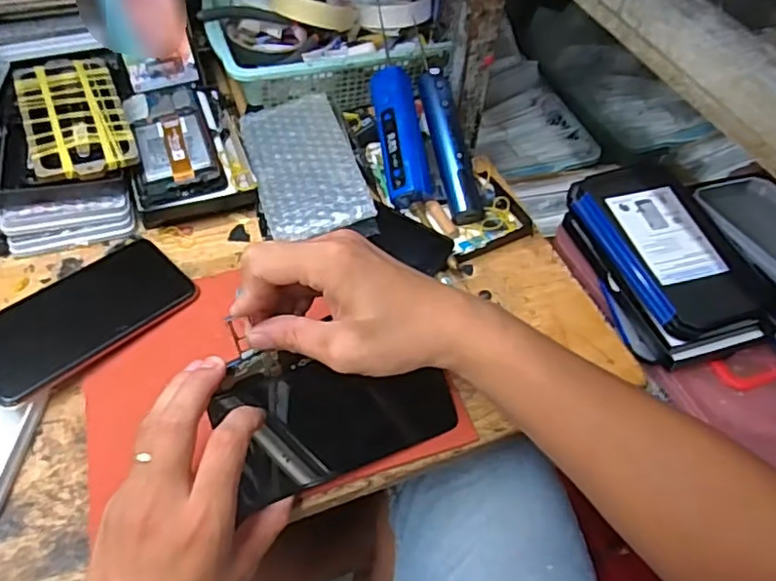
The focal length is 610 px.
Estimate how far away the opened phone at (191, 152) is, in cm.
57.1
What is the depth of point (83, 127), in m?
0.538
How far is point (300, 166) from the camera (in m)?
0.550
